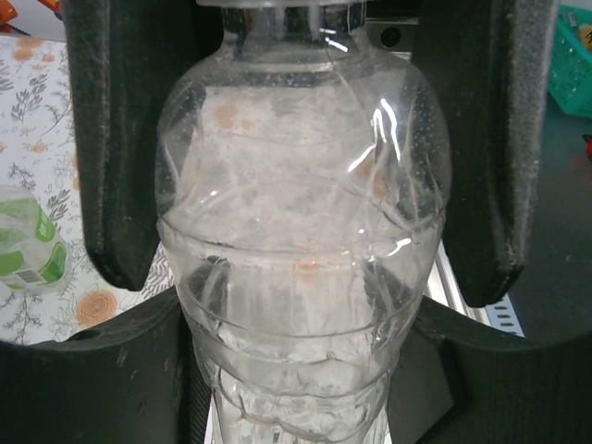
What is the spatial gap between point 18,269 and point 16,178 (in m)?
0.189

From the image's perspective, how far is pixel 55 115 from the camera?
20.49 inches

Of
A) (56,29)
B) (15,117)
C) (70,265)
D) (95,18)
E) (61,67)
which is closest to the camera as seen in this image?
(95,18)

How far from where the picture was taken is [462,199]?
0.064 metres

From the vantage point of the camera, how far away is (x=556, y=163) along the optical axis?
0.625 meters

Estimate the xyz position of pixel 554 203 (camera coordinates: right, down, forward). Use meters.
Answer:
(0.417, -0.030, 0.570)

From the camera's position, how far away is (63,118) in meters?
0.519

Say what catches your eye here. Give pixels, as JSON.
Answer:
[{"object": "open clear plastic bottle", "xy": [305, 166]}]

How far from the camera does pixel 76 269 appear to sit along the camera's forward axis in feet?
1.323

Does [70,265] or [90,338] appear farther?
[70,265]

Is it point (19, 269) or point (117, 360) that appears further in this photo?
point (19, 269)

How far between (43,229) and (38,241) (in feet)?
0.041

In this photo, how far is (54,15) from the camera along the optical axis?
2.114 ft

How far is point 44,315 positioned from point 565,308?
62.8cm

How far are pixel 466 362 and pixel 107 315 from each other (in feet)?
1.305

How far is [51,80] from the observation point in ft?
1.826

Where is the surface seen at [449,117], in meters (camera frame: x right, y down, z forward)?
(0.030, -0.020, 0.069)

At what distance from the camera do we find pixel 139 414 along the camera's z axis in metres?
0.070
